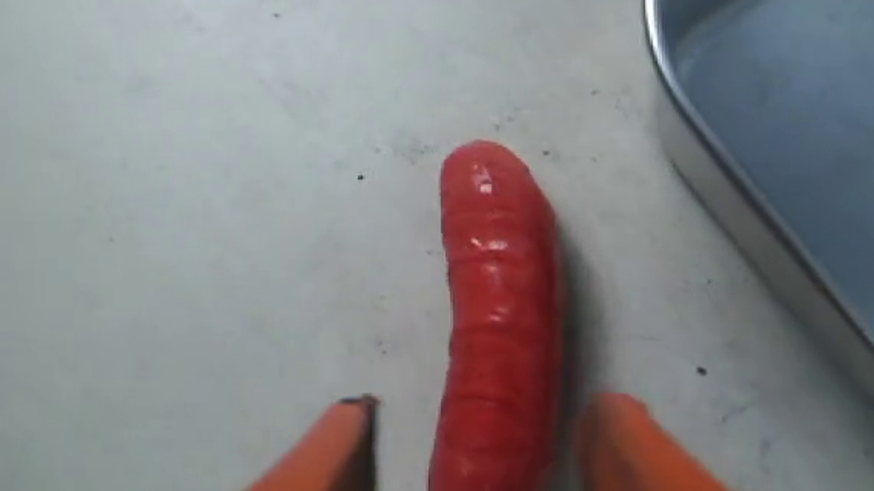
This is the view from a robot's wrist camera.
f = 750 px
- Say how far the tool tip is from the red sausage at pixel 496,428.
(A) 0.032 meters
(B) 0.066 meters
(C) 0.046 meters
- (C)
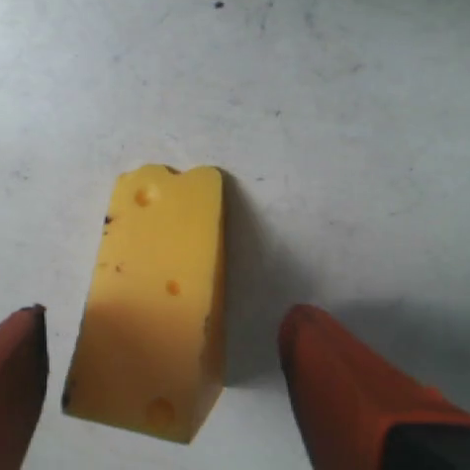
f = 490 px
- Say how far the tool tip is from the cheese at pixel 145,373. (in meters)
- 0.011 meters
